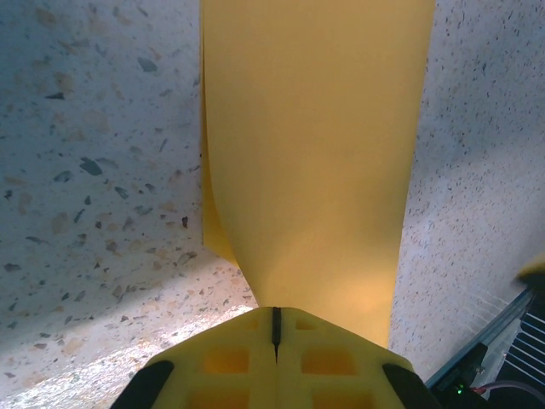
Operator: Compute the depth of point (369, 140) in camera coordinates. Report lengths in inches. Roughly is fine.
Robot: About 5 in.
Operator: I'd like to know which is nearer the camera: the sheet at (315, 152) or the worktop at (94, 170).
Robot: It looks like the worktop is nearer.
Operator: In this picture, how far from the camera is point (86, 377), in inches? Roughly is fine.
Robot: It's roughly 4 in from the lens.
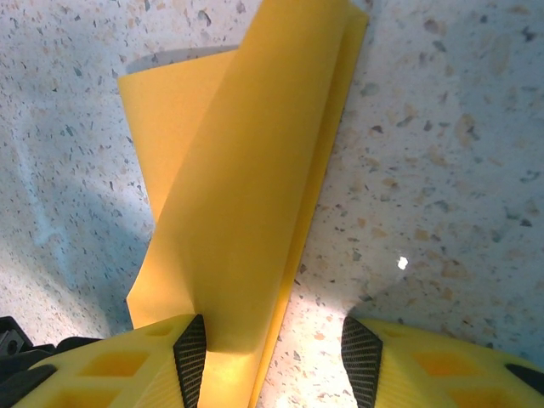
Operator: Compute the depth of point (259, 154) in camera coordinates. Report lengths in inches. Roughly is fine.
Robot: About 3 in.
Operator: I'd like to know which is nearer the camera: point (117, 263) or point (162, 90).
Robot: It looks like point (162, 90) is nearer.
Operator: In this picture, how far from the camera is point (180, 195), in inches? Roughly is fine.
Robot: It's roughly 4 in from the lens.
